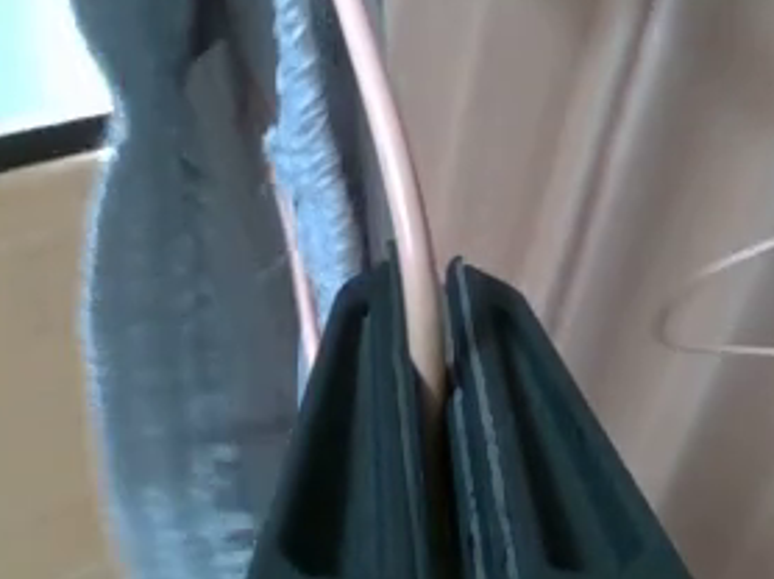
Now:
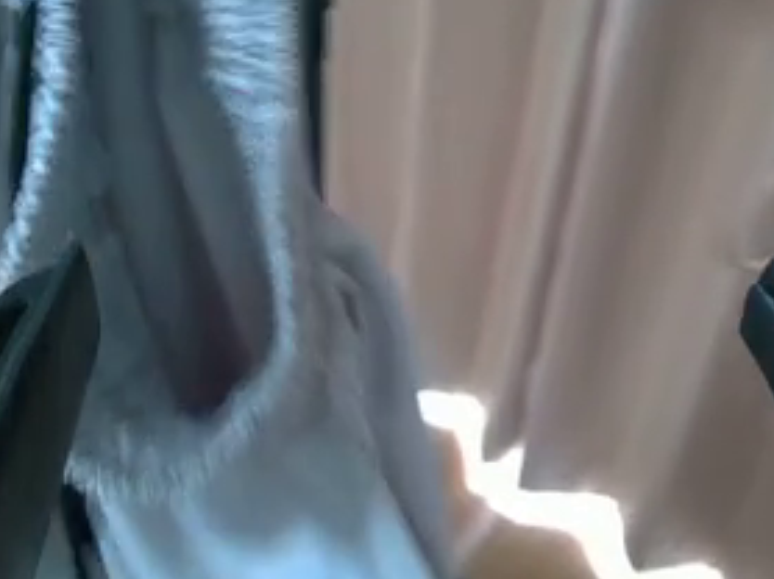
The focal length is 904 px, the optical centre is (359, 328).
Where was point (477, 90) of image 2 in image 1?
[505, 163]
